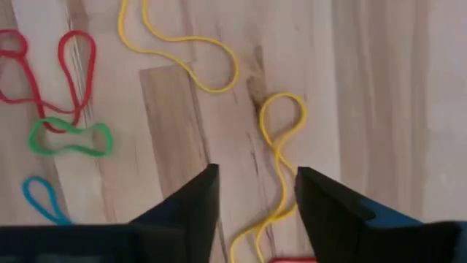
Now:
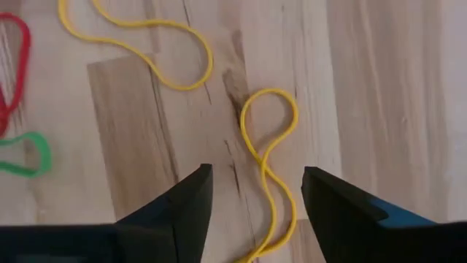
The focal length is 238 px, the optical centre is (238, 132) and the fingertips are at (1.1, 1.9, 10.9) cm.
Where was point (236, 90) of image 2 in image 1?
[257, 93]
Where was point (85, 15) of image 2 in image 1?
[138, 32]
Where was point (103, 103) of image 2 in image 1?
[152, 102]
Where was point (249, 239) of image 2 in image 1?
[263, 209]
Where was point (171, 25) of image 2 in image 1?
[206, 41]
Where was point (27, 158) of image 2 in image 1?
[94, 142]
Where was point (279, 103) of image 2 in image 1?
[291, 104]
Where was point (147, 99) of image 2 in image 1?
[186, 100]
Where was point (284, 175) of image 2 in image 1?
[293, 161]
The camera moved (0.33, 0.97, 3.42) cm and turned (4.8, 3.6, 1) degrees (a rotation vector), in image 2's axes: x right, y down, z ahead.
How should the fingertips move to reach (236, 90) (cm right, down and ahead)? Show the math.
Match in image 1: (257, 93)
Lens distortion: small
With the camera's turn undone = (257, 93) rotated by (-4.8, -3.6, -1) degrees = (241, 113)
Shift in y = 113 − 90 = 23 px
Pixels from centre = 113 − 132 = -19 px
Depth = (focal length × move down − pixels from centre × move ahead) / shift = (238 × 0.97 − (-19) × 3.42) / 23 = (230.86 − (-64.98)) / 23 = 295.84 / 23 = 12.9 cm
Right of the camera = (x − centre x) × depth / focal length = (236 − 238) × 12.9 / 238 = -0.1 cm
Down from the camera = (y − centre y) × depth / focal length = (90 − 132) × 12.9 / 238 = -2.3 cm
From the fingertips = (right, down, depth) − fingertips = (-0.1, -2.3, 12.9) − (1.1, 1.9, 10.9) = (-1.2, -4.2, 2.0) cm
Is that point where the fingertips would close? no
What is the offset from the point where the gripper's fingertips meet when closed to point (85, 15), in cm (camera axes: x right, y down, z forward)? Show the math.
Match in image 1: (138, 32)
Lens distortion: small
With the camera's turn undone = (138, 32) rotated by (-4.8, -3.6, -1) degrees = (122, 54)
Shift in y = 54 − 15 = 39 px
Pixels from centre = 54 − 132 = -78 px
Depth = (focal length × move down − pixels from centre × move ahead) / shift = (238 × 0.97 − (-78) × 3.42) / 39 = (230.86 − (-266.76)) / 39 = 497.62 / 39 = 12.8 cm
Right of the camera ≈ -8.4 cm
Down from the camera ≈ -6.3 cm
From the fingertips = (right, down, depth) − fingertips = (-8.4, -6.3, 12.8) − (1.1, 1.9, 10.9) = (-9.5, -8.2, 1.9) cm
Is that point where the fingertips would close? no
